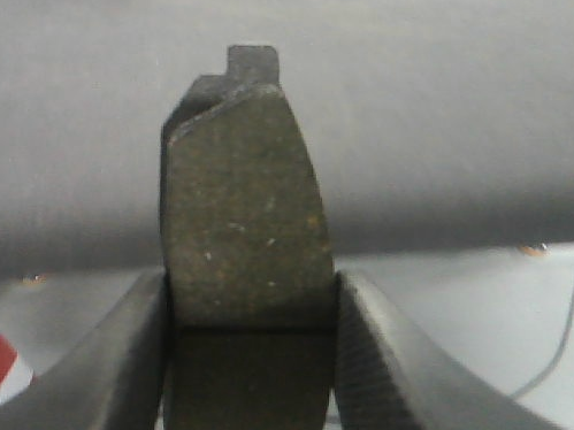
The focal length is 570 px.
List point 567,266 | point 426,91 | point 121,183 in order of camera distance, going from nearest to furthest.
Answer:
point 121,183
point 426,91
point 567,266

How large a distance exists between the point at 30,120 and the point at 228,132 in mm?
499

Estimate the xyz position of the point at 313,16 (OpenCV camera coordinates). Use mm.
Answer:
(32, -240, 672)

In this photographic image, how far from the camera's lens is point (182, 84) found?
56.0 centimetres

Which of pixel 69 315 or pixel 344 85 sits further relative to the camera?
pixel 69 315

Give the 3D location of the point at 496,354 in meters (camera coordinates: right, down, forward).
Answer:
(0.491, 0.327, 1.414)

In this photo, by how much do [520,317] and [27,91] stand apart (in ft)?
4.325

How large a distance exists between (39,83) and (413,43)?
16.12 inches

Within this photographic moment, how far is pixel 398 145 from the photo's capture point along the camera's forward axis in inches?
20.10

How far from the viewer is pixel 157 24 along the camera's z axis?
64.6cm

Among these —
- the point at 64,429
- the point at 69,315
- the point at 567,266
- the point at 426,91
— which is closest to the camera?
the point at 64,429

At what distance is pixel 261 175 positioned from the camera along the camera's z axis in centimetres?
10.7

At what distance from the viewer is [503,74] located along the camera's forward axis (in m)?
0.600

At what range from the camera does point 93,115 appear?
0.539 m

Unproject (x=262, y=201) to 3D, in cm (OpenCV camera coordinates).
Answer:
(-0.5, -0.2, 10.7)

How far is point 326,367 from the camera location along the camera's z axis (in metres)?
0.115

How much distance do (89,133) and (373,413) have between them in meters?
0.490

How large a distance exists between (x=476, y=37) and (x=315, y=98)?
233mm

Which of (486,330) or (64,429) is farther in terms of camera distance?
(486,330)

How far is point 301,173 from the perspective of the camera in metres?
0.108

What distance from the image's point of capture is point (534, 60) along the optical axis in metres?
0.624

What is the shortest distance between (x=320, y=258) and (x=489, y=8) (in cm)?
70.2
